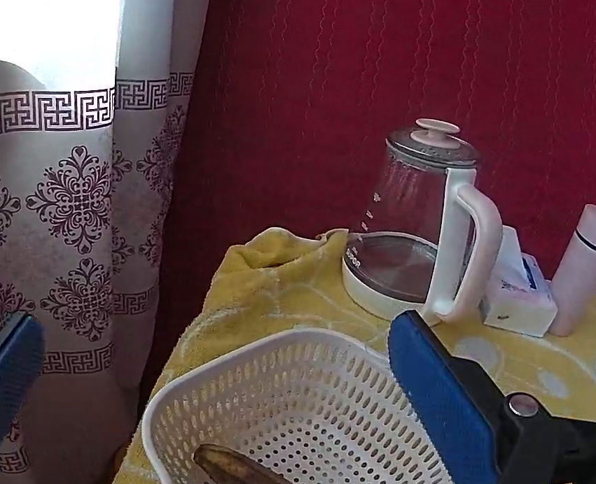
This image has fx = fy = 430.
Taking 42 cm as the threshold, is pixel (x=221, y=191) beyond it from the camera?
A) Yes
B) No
A)
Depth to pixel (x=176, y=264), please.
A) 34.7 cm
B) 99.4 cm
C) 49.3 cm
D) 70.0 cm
B)
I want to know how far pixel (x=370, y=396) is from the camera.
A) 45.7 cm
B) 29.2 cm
B)
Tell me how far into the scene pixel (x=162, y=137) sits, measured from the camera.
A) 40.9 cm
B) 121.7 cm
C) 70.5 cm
C)
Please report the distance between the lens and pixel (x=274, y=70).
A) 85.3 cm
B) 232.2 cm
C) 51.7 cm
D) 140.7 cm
A)
